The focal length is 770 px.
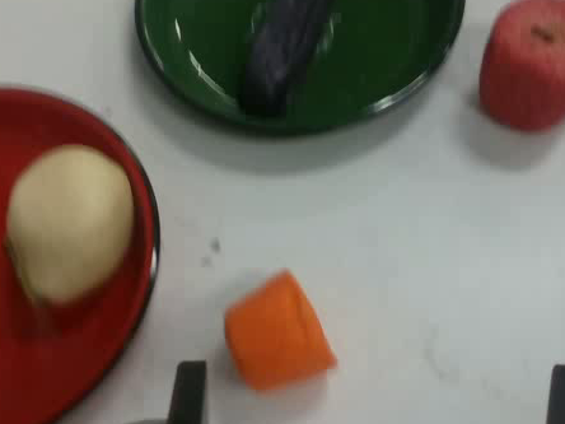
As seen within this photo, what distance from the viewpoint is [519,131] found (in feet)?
1.68

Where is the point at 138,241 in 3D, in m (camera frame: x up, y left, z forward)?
(-0.018, 0.088, 0.463)

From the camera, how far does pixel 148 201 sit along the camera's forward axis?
0.46 metres

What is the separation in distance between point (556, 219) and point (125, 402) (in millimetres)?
283

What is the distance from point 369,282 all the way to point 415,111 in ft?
0.42

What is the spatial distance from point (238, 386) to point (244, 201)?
0.400 ft

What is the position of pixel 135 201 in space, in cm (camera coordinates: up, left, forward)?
(0.6, 8.9, 46.2)

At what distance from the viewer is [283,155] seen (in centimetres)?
51.3

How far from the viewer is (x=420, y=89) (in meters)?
0.50

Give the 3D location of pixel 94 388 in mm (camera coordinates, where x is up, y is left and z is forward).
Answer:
(-95, 101, 407)

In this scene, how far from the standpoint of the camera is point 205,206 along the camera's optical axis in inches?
19.66

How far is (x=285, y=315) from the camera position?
1.341 feet

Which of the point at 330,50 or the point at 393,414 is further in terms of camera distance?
the point at 330,50

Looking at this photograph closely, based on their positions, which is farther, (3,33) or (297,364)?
(3,33)

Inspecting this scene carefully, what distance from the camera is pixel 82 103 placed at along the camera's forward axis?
539 millimetres

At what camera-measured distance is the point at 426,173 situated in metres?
0.50

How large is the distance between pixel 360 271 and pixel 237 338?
10.2 centimetres

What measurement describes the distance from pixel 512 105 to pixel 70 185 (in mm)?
277

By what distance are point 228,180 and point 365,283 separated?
4.49 inches

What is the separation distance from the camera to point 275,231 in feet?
1.60
